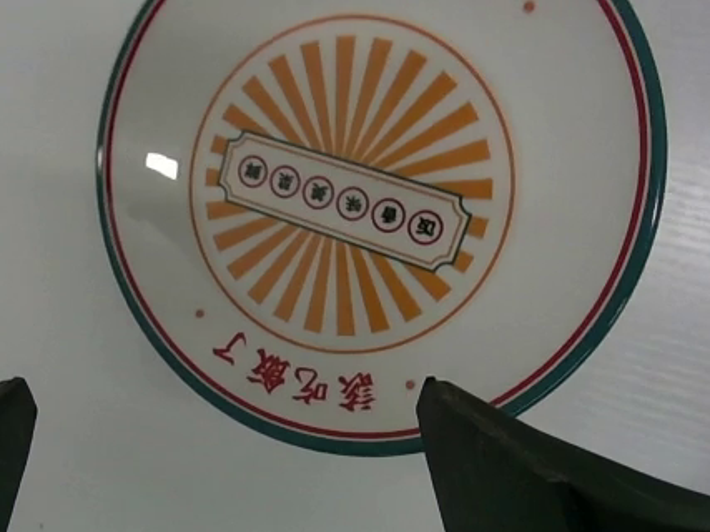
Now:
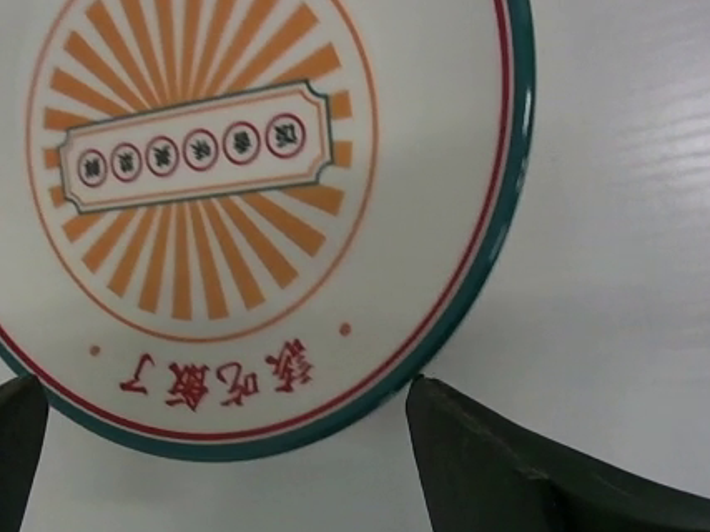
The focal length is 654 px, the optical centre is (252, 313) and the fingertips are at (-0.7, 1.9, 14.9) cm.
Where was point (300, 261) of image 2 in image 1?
[394, 320]
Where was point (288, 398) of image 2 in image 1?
[347, 415]
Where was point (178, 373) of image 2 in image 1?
[264, 358]
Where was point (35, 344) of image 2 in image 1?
[150, 288]
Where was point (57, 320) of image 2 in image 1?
[174, 275]
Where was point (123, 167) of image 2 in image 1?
[281, 184]
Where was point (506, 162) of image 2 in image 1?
[595, 321]
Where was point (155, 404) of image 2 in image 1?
[237, 375]
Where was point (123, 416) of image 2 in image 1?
[207, 373]
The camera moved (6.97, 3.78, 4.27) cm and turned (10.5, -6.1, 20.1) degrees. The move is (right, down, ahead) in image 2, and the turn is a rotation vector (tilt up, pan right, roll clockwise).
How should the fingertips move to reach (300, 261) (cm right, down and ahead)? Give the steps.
In image 1: (394, 320)
Lens distortion: small
With the camera's turn undone = (394, 320) rotated by (-10.5, 6.1, -20.1) degrees = (485, 377)
Shift in x = 485 - 300 = 185 px
Pixels from centre = 485 - 252 = 233 px
Depth = (focal length · move right - pixels from centre · move ahead) / shift = (654 · 6.97 - 233 · 4.27) / 185 = (4558.38 - 994.91) / 185 = 3563.47 / 185 = 19.3 cm
Right of the camera = (x - centre x) · depth / focal length = (300 - 252) · 19.3 / 654 = 1.4 cm
Down from the camera = (y - centre y) · depth / focal length = (261 - 313) · 19.3 / 654 = -1.5 cm
From the fingertips = (right, down, depth) - fingertips = (1.4, -1.5, 19.3) - (-0.7, 1.9, 14.9) = (2.1, -3.4, 4.4) cm
Between the fingers? no
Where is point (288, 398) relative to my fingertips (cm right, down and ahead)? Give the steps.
In image 1: (347, 415)
Lens distortion: small
With the camera's turn undone = (347, 415) rotated by (-10.5, 6.1, -20.1) degrees = (477, 489)
Shift in x = 477 - 288 = 189 px
Pixels from centre = 477 - 252 = 225 px
Depth = (focal length · move right - pixels from centre · move ahead) / shift = (654 · 6.97 - 225 · 4.27) / 189 = (4558.38 - 960.75) / 189 = 3597.63 / 189 = 19.0 cm
Right of the camera = (x - centre x) · depth / focal length = (288 - 252) · 19.0 / 654 = 1.0 cm
Down from the camera = (y - centre y) · depth / focal length = (398 - 313) · 19.0 / 654 = 2.5 cm
From the fingertips = (right, down, depth) - fingertips = (1.0, 2.5, 19.0) - (-0.7, 1.9, 14.9) = (1.7, 0.6, 4.1) cm
Between the fingers? no
